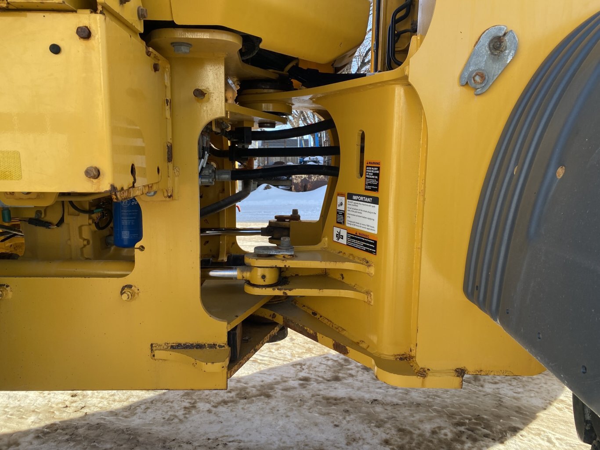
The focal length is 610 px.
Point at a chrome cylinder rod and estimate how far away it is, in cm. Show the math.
Position in the image: (230, 232)
Edges: (200, 232), (260, 232)
Span in pixels = 260 - 200 = 60 px
Real span: about 26.0 cm
Distance = focal length * real span / span in pixels = 610 * 26.0 / 60 = 264.3 cm
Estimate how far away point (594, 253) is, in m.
1.23
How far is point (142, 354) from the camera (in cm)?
189.4
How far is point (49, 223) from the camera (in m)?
1.99
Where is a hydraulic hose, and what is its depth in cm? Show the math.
Position in the image: (274, 152)
Edges: (211, 153), (339, 150)
Span in pixels = sqrt((339 - 211)^2 + (153 - 150)^2) = 128 px
Real span: about 49.2 cm
Distance = focal length * real span / span in pixels = 610 * 49.2 / 128 = 234.5 cm
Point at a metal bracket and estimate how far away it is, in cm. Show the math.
Position in the image: (489, 58)
Edges: (470, 86), (507, 28)
Span in pixels = sqrt((507 - 470)^2 + (86 - 28)^2) = 69 px
Real span: about 18.2 cm
Distance = focal length * real span / span in pixels = 610 * 18.2 / 69 = 160.9 cm
